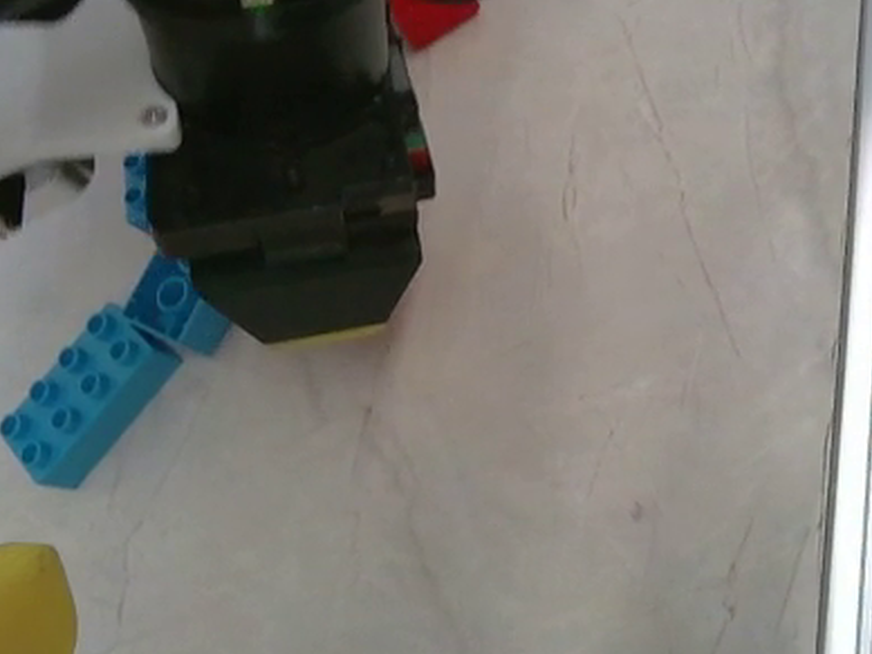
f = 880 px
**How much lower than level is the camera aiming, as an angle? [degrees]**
63

